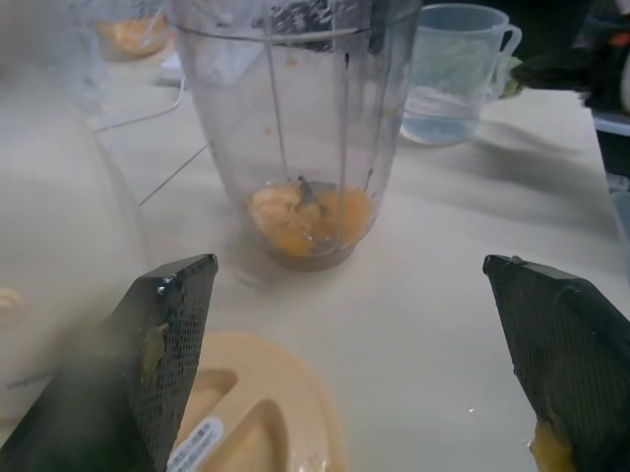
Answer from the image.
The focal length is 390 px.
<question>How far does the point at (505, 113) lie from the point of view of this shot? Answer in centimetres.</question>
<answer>44.6 cm</answer>
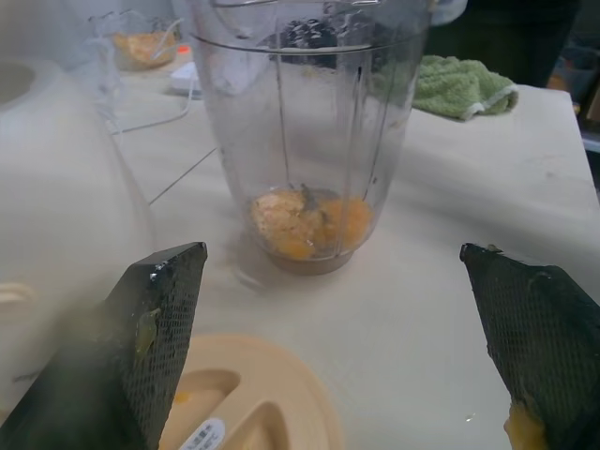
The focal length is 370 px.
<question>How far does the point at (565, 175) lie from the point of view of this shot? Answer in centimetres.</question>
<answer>37.2 cm</answer>
